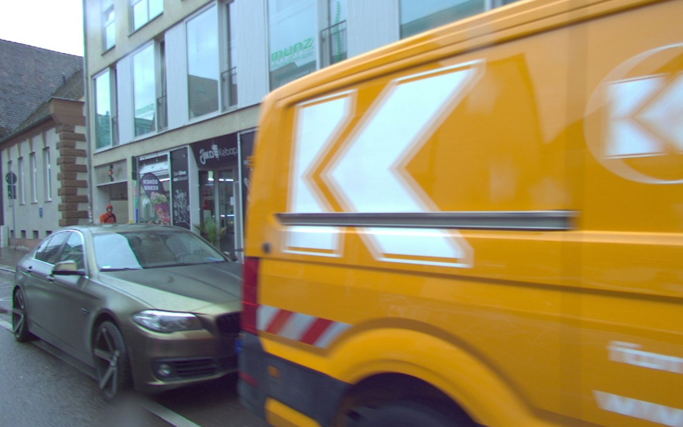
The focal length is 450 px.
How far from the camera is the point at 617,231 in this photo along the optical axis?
1387mm

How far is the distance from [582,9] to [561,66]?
20 centimetres

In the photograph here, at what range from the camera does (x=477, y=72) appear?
5.96 ft

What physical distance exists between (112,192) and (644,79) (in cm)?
1731

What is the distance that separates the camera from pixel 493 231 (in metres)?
1.57

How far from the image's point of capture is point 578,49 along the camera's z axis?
157cm

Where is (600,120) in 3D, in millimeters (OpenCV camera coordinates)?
(842, -292, 1495)

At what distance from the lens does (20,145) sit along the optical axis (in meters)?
21.9

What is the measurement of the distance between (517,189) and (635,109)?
42cm

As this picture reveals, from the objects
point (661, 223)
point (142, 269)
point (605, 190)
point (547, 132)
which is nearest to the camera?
point (661, 223)

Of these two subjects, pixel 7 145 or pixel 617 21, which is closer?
pixel 617 21

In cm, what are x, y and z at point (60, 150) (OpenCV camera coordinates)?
(-1139, -249, 1812)

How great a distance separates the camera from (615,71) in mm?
1486

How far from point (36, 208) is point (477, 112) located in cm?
2367

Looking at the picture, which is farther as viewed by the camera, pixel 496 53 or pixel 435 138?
pixel 435 138

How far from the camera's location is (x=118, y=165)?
1441cm

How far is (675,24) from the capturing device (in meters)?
1.39

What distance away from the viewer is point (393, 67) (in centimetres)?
195

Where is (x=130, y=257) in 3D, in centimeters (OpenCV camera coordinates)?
(-309, 63, 659)

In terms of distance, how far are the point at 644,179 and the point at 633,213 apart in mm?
113

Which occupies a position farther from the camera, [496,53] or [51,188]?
[51,188]

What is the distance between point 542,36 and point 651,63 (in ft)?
1.14

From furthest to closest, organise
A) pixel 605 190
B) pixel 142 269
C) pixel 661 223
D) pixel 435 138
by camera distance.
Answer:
pixel 142 269
pixel 435 138
pixel 605 190
pixel 661 223
